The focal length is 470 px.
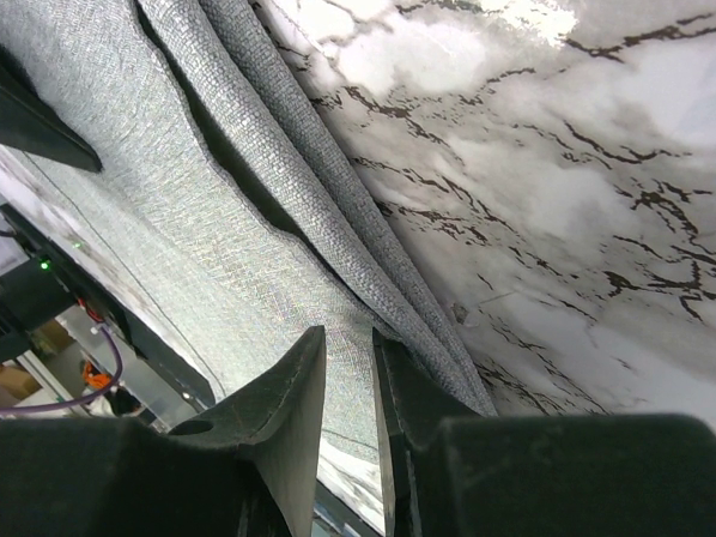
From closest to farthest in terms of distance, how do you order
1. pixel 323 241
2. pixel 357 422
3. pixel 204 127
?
pixel 323 241 < pixel 204 127 < pixel 357 422

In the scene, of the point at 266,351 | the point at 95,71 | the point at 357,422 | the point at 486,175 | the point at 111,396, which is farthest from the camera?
the point at 111,396

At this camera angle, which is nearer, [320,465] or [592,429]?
[592,429]

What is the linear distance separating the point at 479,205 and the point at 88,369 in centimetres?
249.4

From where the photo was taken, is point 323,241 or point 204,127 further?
point 204,127

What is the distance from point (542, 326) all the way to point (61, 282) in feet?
1.64

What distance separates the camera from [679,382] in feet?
0.29

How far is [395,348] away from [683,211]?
2.84 inches

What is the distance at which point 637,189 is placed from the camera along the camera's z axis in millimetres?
73

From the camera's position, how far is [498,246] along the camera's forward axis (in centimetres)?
9.9

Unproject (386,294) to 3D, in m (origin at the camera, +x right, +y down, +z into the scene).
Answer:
(0.007, 0.007, 0.121)

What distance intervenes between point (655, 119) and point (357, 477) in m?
0.26

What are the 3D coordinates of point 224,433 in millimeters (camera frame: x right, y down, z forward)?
(-20, 25, 70)

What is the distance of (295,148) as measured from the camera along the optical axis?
11.6 cm

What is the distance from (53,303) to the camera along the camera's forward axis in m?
0.48

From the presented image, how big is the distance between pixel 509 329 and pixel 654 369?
3.1 cm

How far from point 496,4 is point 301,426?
0.09m

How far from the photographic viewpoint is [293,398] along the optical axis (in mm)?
94

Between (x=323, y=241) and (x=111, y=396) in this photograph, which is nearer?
(x=323, y=241)

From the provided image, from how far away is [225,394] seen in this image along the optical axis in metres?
0.37

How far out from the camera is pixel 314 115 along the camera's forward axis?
0.359ft

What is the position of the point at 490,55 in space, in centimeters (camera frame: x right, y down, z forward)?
(2.2, -3.5, 7.6)

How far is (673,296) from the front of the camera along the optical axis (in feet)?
0.26
